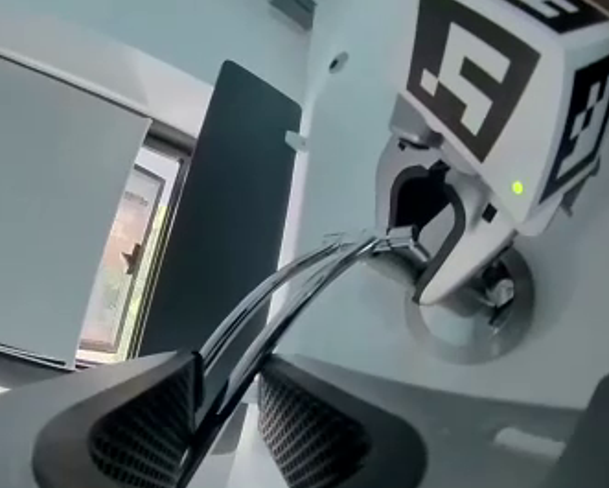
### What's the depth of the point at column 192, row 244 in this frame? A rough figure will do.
roughly 18 inches

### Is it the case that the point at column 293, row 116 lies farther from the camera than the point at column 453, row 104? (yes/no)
yes

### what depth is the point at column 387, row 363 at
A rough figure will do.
roughly 15 inches

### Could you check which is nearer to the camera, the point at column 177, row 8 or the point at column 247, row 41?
the point at column 177, row 8

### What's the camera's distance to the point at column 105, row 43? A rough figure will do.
roughly 17 inches

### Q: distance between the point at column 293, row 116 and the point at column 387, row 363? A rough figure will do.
roughly 22 inches

